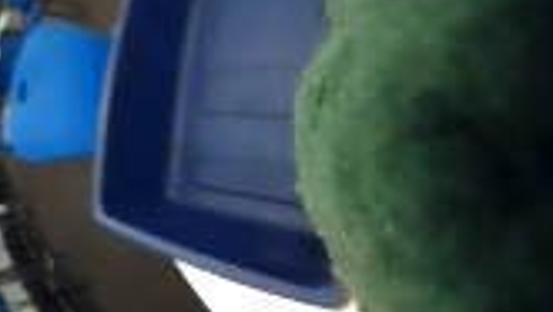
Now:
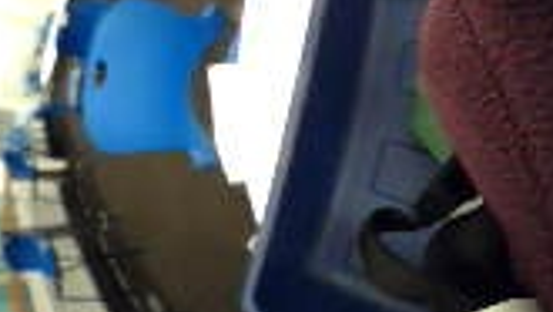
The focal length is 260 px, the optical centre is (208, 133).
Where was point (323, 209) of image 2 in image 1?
[169, 143]
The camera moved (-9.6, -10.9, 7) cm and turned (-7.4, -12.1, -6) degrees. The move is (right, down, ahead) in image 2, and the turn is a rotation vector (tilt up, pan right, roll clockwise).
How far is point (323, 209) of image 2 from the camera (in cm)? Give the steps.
In image 1: (169, 143)
Lens distortion: too large to triangulate
Estimated depth ≈ 24.7 cm
